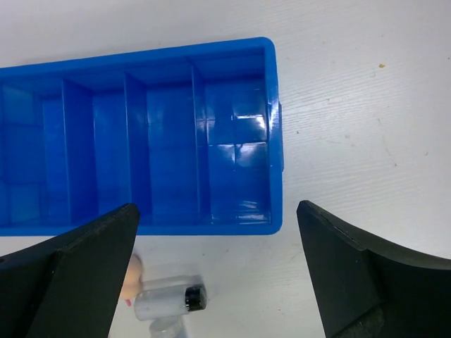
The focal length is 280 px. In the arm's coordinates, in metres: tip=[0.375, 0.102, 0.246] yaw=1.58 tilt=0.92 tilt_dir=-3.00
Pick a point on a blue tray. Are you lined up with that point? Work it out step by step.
Blue tray: pixel (275, 127)
Spot straight below the gripper: (250, 190)
Gap right in the image: about 0.032 m
Gap up in the image: about 0.066 m
Image right, in the arm's axes = (cos(yaw), sin(yaw)) = (cos(1.58), sin(1.58)) = (-0.009, 1.000)
Image up, in the arm's axes = (-sin(yaw), cos(yaw)) = (-1.000, -0.009)
Move = gap right * image right + gap up * image up = 0.032 * (-0.009, 1.000) + 0.066 * (-1.000, -0.009) = (-0.066, 0.031) m
New position = tip + move = (0.375, 0.102) + (-0.066, 0.031) = (0.309, 0.133) m
Length of the move = sqrt((-0.066)^2 + 0.031^2) = 0.073 m
Lined up (within 0.02 m)? 0.073 >= 0.02, so no
